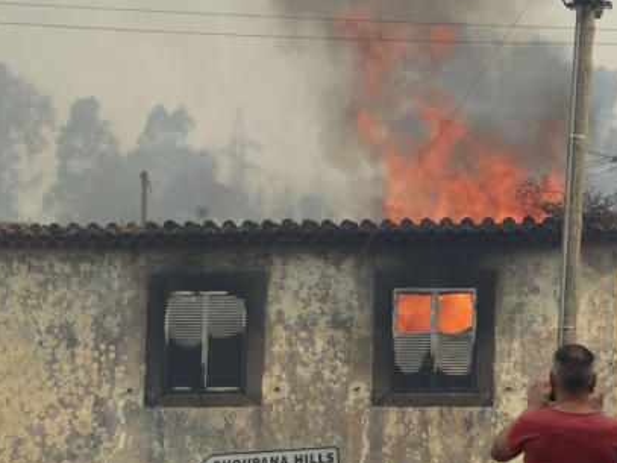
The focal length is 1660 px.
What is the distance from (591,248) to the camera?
22682 millimetres

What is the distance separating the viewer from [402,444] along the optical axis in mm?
22749

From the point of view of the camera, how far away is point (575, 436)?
6.33m

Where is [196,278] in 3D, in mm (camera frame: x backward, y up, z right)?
(-23795, -673, -1596)

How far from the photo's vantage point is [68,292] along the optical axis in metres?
24.1

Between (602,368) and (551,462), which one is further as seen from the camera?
(602,368)

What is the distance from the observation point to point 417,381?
22963 millimetres

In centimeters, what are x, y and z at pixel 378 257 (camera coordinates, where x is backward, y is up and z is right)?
(-2339, -36, 98)

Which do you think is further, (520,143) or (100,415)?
(520,143)

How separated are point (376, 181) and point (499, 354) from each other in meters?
8.37

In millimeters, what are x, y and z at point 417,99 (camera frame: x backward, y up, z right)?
(-30287, 2388, 1983)

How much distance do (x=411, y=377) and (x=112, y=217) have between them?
42.6m

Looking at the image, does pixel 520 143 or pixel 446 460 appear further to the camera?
pixel 520 143

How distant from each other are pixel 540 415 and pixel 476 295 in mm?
16695

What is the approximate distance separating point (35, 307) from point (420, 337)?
5.59 meters

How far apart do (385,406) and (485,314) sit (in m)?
1.88

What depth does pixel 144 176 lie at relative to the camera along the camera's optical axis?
39856 mm

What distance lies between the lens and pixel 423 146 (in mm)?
29476

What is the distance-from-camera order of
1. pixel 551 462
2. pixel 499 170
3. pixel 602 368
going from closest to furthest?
pixel 551 462 → pixel 602 368 → pixel 499 170

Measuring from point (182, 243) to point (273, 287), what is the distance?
1.48m

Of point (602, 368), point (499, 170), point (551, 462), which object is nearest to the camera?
point (551, 462)

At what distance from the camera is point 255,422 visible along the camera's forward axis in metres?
23.3

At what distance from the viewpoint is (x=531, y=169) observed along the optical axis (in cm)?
2817
